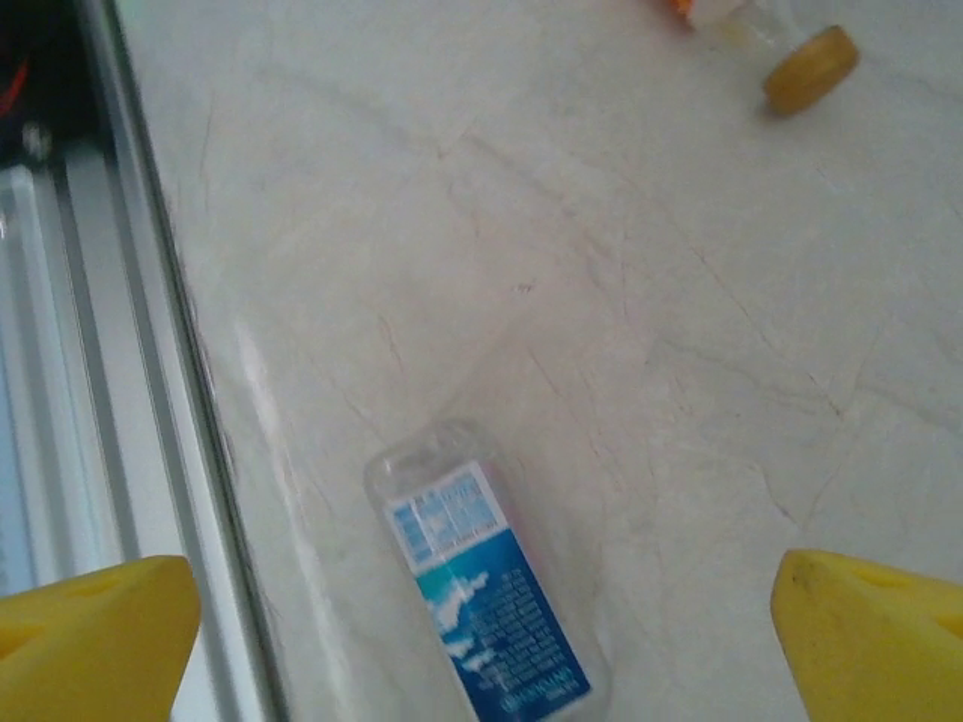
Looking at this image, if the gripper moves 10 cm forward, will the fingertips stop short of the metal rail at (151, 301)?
yes
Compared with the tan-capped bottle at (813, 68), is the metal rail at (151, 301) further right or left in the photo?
left
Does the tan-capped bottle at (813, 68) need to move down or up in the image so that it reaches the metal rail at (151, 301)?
down
